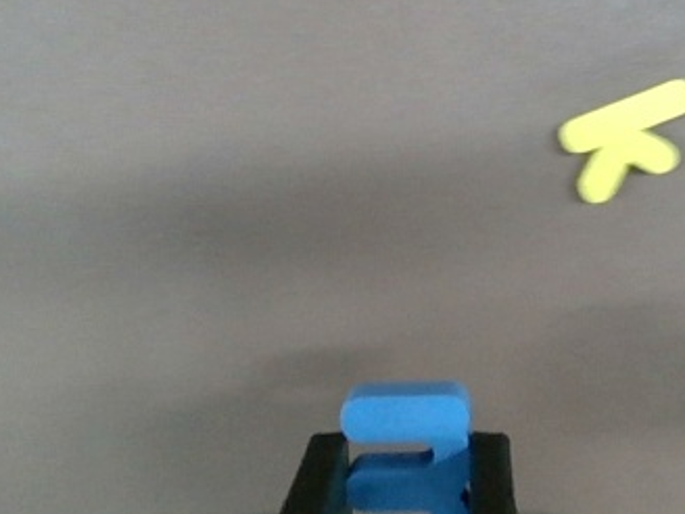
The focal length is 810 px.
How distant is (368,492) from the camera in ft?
0.515

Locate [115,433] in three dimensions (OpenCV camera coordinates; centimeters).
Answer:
(-6.2, 4.9, 24.3)

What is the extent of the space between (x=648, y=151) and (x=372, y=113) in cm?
7.0

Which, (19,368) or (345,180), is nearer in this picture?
(345,180)

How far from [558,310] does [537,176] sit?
0.036 m

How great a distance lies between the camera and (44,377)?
24.3 cm

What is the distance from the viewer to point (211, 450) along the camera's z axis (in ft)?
0.781

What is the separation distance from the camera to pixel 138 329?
23.4 centimetres

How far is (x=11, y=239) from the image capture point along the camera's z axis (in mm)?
235

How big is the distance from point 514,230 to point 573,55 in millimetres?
47

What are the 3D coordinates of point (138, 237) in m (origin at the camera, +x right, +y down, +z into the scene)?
(-0.054, -0.006, 0.227)

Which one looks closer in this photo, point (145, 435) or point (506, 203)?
point (506, 203)

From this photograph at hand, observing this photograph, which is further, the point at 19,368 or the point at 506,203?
the point at 19,368

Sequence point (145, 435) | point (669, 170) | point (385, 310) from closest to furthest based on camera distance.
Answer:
point (669, 170)
point (385, 310)
point (145, 435)

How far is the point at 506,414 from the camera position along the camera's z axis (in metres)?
0.219

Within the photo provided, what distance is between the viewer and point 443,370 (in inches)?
8.64

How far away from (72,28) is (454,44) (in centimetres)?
10.0

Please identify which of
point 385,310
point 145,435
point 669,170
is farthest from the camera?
point 145,435

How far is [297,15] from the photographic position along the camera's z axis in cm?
20.4

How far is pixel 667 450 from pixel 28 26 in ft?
0.666

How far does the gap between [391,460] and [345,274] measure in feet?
0.227

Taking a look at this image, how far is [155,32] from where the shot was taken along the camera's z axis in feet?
0.698

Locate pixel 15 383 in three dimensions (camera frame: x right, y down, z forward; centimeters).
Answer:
(-9.0, 3.5, 24.5)
